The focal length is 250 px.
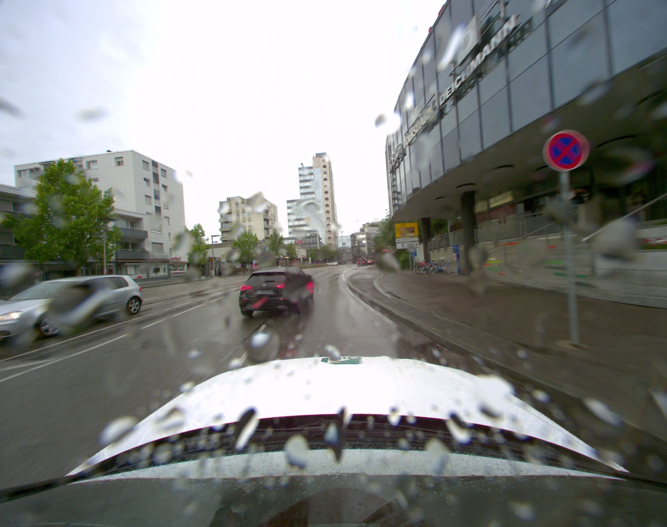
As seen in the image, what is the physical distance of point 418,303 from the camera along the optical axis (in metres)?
7.52

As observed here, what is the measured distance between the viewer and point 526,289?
800 cm

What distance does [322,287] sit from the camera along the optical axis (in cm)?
1472

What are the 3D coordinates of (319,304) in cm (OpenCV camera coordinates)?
(-66, 150, 900)

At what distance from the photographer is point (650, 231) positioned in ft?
19.7

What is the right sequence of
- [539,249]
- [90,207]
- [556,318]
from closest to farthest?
[556,318]
[539,249]
[90,207]

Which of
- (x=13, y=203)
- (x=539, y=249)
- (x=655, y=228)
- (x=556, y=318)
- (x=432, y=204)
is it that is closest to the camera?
(x=556, y=318)

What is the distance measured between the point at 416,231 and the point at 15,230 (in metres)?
34.1

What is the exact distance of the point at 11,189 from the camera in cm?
2119

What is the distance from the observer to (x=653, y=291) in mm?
5119

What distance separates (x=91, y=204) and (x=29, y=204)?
21.3 feet

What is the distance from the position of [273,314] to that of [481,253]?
12.8 m

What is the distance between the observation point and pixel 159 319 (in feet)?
25.6

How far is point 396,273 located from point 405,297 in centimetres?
1427

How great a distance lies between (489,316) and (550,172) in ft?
10.1

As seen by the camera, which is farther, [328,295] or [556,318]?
[328,295]

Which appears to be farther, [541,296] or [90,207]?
[90,207]

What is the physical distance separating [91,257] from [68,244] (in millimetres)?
2944

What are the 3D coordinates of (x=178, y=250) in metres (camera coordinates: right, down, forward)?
(-29.38, -2.11, 45.97)

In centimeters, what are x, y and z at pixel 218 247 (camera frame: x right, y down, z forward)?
(-3146, -364, 6583)

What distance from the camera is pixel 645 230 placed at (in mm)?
6107

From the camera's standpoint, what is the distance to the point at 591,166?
373 centimetres
